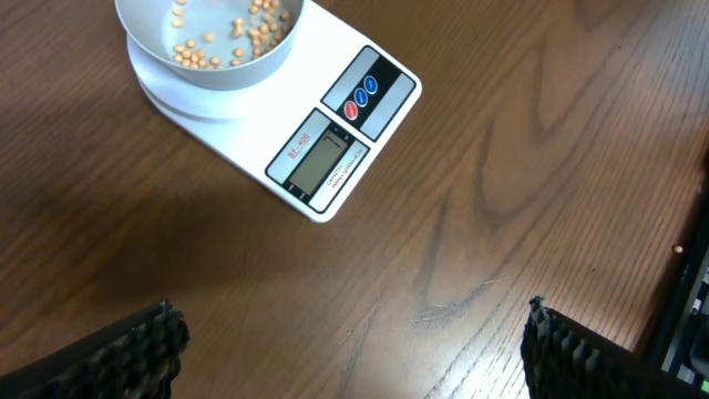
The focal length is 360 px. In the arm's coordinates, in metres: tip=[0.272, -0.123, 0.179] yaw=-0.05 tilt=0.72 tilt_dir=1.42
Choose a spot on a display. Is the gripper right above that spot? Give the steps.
Display: at (308, 175)
Where the gripper would land: (335, 306)
Gap right in the image ≈ -0.023 m
Gap up in the image ≈ 0.097 m
Image right, in the arm's axes = (cos(yaw), sin(yaw)) = (cos(-0.05), sin(-0.05)) = (0.999, -0.050)
Image up, in the arm's axes = (-sin(yaw), cos(yaw)) = (0.050, 0.999)
Move = gap right × image right + gap up × image up = -0.023 × (0.999, -0.050) + 0.097 × (0.050, 0.999) = (-0.018, 0.098) m
Goal = tip + move = (0.272, -0.123) + (-0.018, 0.098) = (0.254, -0.025) m
Distance to move = √((-0.018)² + 0.098²) = 0.100 m
Lined up (within 0.02 m)? 0.100 ≥ 0.02, so no
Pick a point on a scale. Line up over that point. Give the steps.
Scale: at (301, 128)
Where the gripper would land: (335, 306)
Gap right in the image ≈ -0.030 m
Gap up in the image ≈ 0.135 m
Image right, in the arm's axes = (cos(yaw), sin(yaw)) = (cos(-0.05), sin(-0.05)) = (0.999, -0.050)
Image up, in the arm's axes = (-sin(yaw), cos(yaw)) = (0.050, 0.999)
Move = gap right × image right + gap up × image up = -0.030 × (0.999, -0.050) + 0.135 × (0.050, 0.999) = (-0.023, 0.136) m
Goal = tip + move = (0.272, -0.123) + (-0.023, 0.136) = (0.249, 0.013) m
Distance to move = √((-0.023)² + 0.136²) = 0.138 m
Lined up before the move (within 0.02 m)? 0.138 ≥ 0.02, so no
